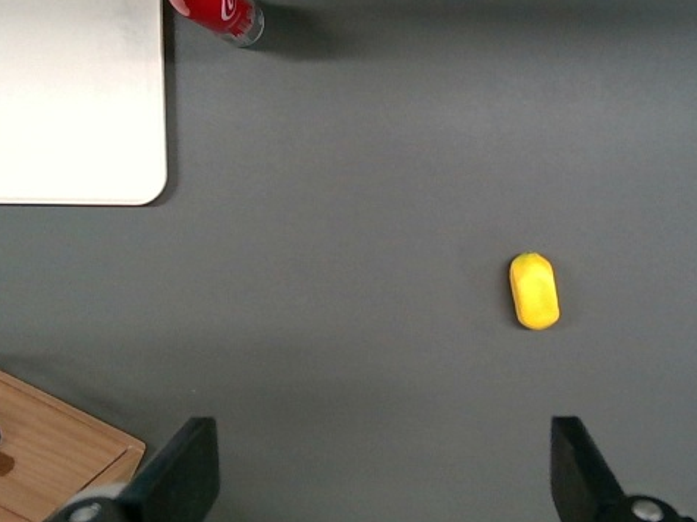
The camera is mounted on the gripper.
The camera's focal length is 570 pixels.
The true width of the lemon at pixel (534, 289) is 0.048 m.
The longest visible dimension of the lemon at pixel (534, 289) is 0.081 m.
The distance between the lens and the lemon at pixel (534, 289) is 0.577 m.
